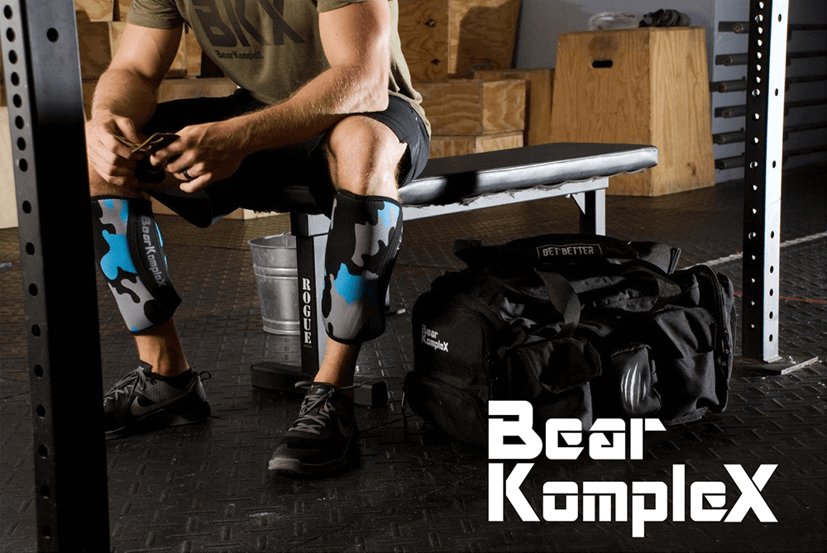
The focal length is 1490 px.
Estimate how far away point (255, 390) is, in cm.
306.5
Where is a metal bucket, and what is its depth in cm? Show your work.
Pixel: (277, 282)
Edges: (271, 235), (283, 334)
Size in the image = sqrt((283 - 271)^2 + (334 - 235)^2) = 100 px
Real size ≈ 23.0 cm
Distance = focal length * real size / size in the image = 1490 * 23.0 / 100 = 342.7 cm
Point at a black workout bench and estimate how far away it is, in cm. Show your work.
Pixel: (454, 199)
Edges: (252, 368), (652, 146)
Size in the image = sqrt((652 - 252)^2 + (368 - 146)^2) = 457 px
Real size ≈ 96.7 cm
Distance = focal length * real size / size in the image = 1490 * 96.7 / 457 = 315.3 cm
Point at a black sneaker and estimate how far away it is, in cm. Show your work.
Pixel: (153, 402)
Edges: (103, 410), (206, 393)
Size in the image = sqrt((206 - 103)^2 + (410 - 393)^2) = 104 px
Real size ≈ 19.7 cm
Distance = focal length * real size / size in the image = 1490 * 19.7 / 104 = 282.2 cm
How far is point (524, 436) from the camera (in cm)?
265.4
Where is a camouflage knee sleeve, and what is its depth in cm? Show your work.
Pixel: (360, 264)
Edges: (348, 342), (370, 197)
Size in the image = sqrt((370 - 348)^2 + (342 - 197)^2) = 147 px
Real size ≈ 26.6 cm
Distance = focal length * real size / size in the image = 1490 * 26.6 / 147 = 269.6 cm
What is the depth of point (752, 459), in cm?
264.6
